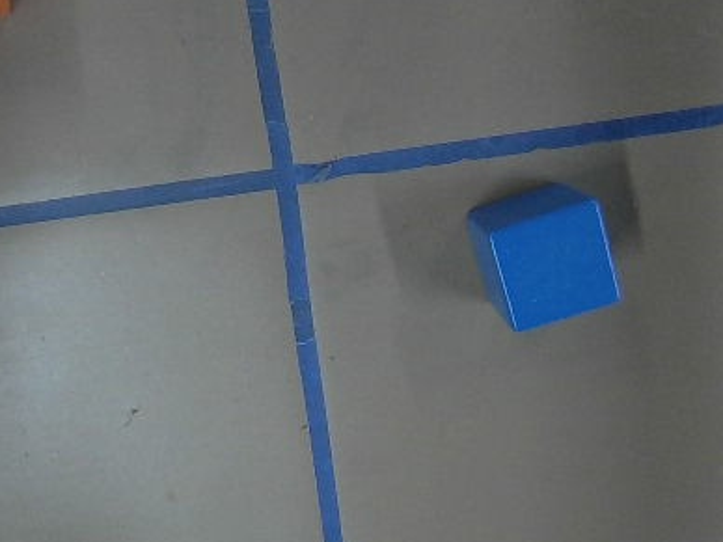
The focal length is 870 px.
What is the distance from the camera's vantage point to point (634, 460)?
0.47 metres

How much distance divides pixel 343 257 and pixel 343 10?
0.380 feet

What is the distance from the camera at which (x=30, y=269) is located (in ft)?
1.36

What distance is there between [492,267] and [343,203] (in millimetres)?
79

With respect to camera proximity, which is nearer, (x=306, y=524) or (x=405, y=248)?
(x=405, y=248)

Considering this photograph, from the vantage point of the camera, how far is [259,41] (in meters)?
0.40

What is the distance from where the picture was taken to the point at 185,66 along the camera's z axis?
1.312 ft

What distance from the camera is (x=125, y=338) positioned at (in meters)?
0.43

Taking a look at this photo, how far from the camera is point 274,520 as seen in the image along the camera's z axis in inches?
18.08

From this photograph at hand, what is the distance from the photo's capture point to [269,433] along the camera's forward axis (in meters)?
0.45

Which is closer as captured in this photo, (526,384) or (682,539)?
(526,384)

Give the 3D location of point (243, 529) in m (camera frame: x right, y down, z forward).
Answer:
(-0.064, 0.140, 0.459)

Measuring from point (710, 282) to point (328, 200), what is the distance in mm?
195

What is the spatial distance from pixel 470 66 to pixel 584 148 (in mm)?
68

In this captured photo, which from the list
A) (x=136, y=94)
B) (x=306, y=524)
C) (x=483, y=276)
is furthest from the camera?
(x=306, y=524)

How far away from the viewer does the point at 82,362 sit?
16.90 inches

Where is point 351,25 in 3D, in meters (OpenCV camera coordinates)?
(-0.005, -0.113, 0.402)

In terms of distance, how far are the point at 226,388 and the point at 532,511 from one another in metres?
0.18

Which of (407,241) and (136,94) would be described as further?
(407,241)

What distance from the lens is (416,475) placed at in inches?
18.09

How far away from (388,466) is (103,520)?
0.510 ft

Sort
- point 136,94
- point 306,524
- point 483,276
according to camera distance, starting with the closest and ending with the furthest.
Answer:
point 136,94 → point 483,276 → point 306,524

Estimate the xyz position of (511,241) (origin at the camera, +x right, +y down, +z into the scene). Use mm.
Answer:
(64, -13, 380)
